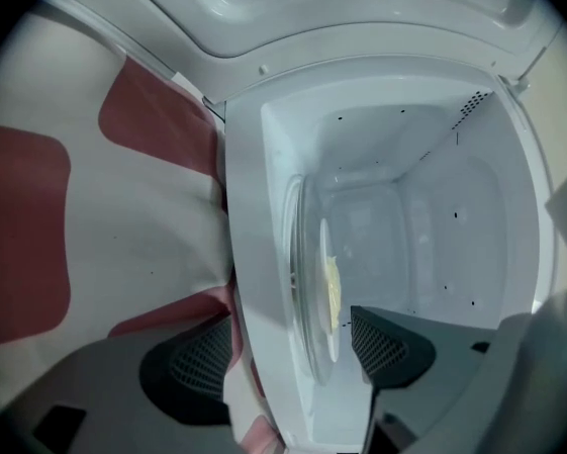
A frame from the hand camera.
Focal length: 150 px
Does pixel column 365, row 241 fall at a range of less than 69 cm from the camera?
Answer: Yes
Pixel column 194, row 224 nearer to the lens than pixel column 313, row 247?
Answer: Yes
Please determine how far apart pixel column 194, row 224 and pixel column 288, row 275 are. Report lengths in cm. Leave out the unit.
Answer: 6.3
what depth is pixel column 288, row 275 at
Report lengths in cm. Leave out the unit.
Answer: 9.0
